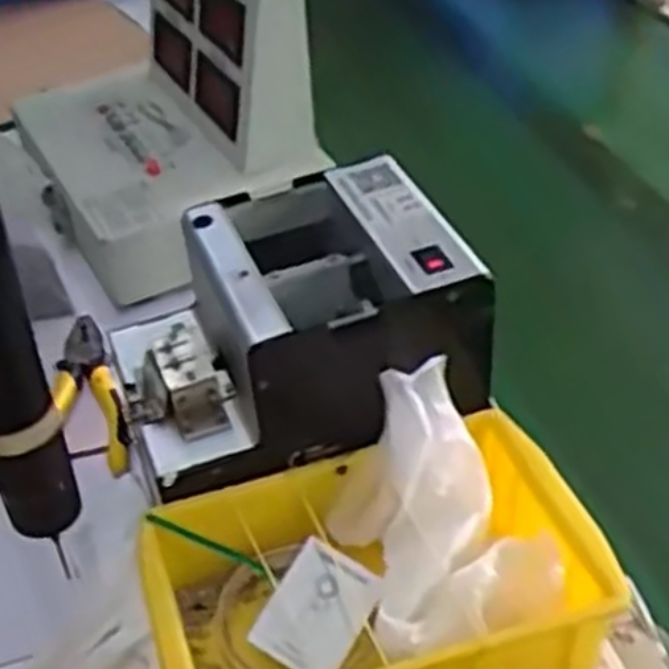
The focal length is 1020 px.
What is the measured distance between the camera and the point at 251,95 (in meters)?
0.720

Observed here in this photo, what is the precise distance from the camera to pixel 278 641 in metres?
0.475

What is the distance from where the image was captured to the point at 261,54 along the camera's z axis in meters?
0.700

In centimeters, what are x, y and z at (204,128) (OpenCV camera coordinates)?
(-9.8, -15.4, 76.9)

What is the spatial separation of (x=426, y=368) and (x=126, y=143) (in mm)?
374

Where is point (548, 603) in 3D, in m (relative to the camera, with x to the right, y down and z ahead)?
(0.093, 0.117, 0.444)

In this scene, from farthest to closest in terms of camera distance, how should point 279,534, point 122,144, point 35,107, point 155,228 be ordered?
point 35,107 → point 122,144 → point 155,228 → point 279,534

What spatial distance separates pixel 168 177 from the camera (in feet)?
2.388

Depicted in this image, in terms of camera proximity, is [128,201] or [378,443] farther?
[128,201]

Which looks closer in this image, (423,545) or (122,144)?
(423,545)

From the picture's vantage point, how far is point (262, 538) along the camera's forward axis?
51.5cm

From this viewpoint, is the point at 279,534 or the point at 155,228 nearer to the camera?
the point at 279,534

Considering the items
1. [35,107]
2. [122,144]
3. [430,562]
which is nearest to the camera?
[430,562]

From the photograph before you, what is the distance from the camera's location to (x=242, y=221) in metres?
0.549

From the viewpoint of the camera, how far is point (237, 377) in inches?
21.39

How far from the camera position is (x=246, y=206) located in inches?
21.63

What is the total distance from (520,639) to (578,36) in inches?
35.08

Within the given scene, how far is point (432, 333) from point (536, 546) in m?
0.110

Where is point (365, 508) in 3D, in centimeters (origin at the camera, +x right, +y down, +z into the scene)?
(1.6, 8.7, 50.9)

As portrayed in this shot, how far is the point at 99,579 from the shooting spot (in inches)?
20.52

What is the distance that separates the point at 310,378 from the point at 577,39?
0.814m

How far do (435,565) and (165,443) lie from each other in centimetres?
14.8

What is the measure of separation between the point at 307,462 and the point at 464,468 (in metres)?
0.078
